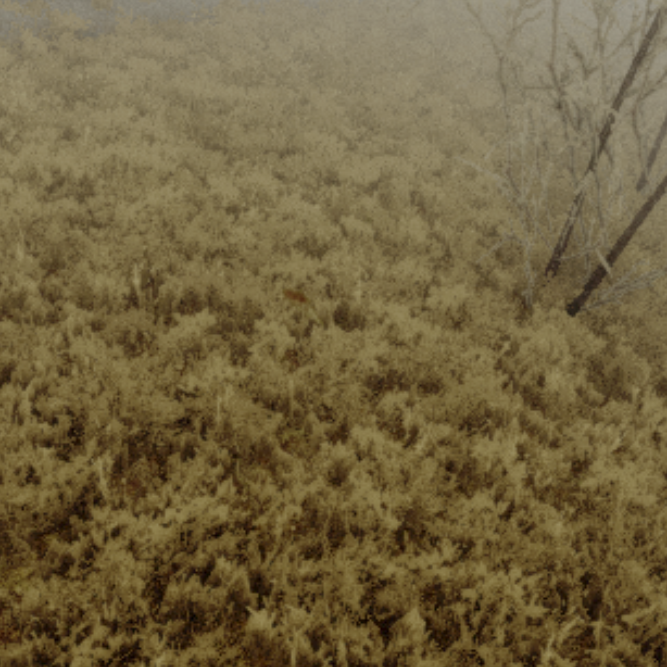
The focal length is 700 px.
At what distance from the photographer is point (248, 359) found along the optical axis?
6.84m

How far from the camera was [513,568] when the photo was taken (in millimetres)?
5204

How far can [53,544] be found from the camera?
5.08 m

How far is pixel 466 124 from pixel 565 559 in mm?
9730

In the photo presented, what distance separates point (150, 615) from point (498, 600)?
7.65 ft

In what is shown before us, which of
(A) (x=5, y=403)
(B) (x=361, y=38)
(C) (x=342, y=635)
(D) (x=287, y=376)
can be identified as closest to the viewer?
(C) (x=342, y=635)

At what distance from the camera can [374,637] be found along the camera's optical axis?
15.9 ft

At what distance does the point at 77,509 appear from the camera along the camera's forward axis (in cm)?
544

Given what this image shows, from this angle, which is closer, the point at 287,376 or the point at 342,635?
the point at 342,635

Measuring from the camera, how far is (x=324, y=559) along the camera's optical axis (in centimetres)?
500

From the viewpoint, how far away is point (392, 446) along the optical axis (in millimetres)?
6039

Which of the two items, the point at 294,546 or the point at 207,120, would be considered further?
the point at 207,120

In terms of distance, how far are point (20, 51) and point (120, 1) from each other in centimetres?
346

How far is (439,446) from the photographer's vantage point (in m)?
6.42

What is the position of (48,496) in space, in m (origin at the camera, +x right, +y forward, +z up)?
(-1.83, 5.12, -1.03)

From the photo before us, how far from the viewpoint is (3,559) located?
5.13 meters

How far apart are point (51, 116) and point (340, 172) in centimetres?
398

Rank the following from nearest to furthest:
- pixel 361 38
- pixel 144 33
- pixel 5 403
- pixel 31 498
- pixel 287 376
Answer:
pixel 31 498
pixel 5 403
pixel 287 376
pixel 144 33
pixel 361 38

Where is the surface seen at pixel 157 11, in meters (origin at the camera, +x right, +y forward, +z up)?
(-3.64, 14.45, 6.80)

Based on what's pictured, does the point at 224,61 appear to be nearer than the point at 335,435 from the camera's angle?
No

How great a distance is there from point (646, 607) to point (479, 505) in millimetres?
1425

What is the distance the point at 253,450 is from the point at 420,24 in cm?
1631

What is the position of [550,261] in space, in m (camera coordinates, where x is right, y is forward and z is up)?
(2.79, 8.54, 0.93)
